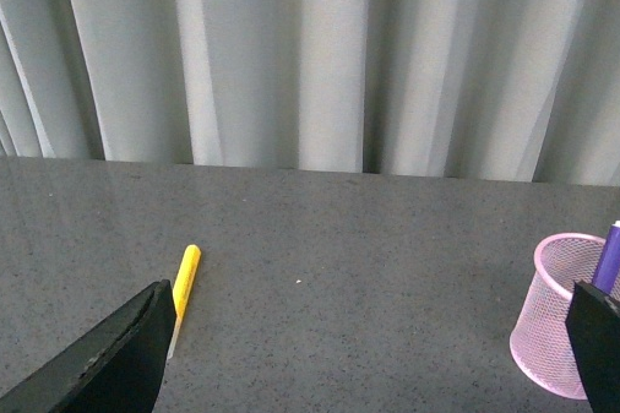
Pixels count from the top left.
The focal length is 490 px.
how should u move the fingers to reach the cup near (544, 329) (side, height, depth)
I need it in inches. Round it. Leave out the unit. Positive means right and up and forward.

6, -8, 7

